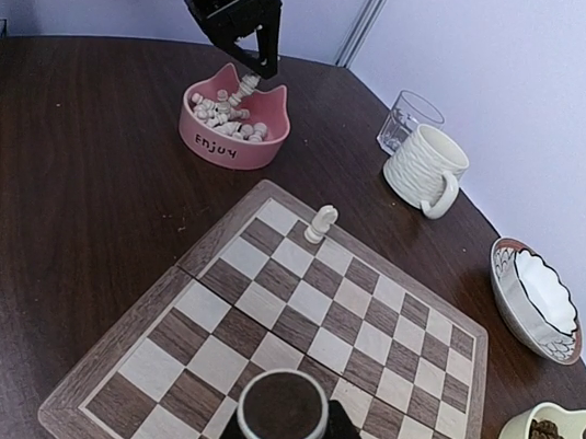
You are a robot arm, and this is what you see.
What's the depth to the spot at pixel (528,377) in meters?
Around 0.363 metres.
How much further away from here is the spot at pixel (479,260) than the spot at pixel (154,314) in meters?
It's 0.258 metres farther away.
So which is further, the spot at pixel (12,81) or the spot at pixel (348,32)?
The spot at pixel (348,32) is further.
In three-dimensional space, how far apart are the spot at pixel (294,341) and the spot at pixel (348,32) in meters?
Roughly 0.761 metres.
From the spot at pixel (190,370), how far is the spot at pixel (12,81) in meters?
Straight line: 0.400 metres.
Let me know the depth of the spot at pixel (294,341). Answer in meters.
The camera is 0.254 metres from the spot at pixel (294,341).
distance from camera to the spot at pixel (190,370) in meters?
Roughly 0.208 metres.
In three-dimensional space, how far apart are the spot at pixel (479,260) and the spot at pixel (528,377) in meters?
Roughly 0.181 metres.
